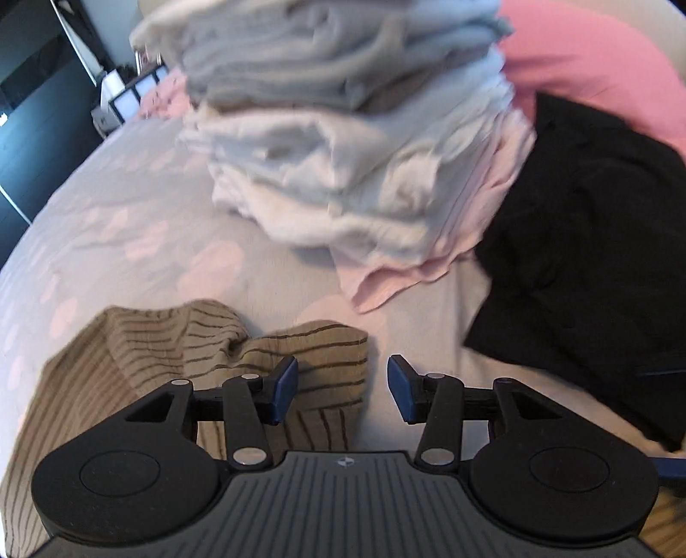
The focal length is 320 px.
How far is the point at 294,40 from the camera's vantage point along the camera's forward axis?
0.112 meters

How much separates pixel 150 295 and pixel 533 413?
327mm

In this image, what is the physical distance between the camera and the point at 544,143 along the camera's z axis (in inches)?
8.97

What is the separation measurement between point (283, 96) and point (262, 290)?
0.480ft

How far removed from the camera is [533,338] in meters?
0.147

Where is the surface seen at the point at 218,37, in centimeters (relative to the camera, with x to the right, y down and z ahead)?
(-7.3, -14.4, 13.3)

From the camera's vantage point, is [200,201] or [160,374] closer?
[160,374]

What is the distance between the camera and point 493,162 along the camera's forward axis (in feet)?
0.712

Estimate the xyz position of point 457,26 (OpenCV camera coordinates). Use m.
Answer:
(0.076, -0.178, 0.156)

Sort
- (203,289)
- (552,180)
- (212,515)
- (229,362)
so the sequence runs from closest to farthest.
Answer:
1. (212,515)
2. (229,362)
3. (552,180)
4. (203,289)

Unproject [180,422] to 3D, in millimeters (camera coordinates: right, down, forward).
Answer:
(-42, 35, 69)

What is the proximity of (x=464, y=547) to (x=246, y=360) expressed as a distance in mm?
137

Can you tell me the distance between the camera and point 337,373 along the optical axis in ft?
0.545

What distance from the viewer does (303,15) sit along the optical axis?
0.321 ft

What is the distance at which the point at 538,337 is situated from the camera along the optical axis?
14.6 cm

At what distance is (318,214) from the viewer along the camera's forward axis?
193mm

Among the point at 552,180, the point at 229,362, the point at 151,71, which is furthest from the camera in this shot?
the point at 151,71

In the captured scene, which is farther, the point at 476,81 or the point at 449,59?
the point at 476,81

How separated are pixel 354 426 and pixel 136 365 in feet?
0.574

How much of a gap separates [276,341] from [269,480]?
0.119 metres

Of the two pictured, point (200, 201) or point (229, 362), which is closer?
point (229, 362)

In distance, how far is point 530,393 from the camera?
8.3cm

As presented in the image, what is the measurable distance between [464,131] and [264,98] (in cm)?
12.4
